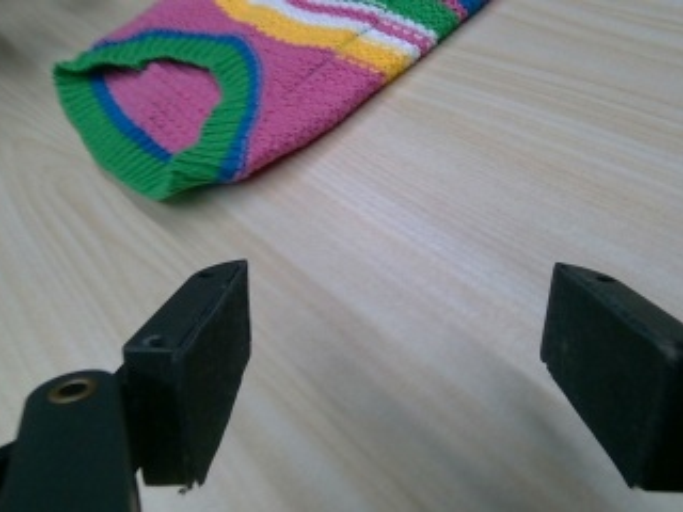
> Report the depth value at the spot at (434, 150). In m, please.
Depth: 0.167 m.
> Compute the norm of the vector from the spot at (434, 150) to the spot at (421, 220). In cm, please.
Just about 3.1 cm.
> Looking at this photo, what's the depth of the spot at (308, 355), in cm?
The camera is 13.8 cm from the spot at (308, 355).
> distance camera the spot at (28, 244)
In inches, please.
About 7.7 in from the camera.
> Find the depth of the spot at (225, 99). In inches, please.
Its depth is about 7.9 in.
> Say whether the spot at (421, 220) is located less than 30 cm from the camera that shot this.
yes
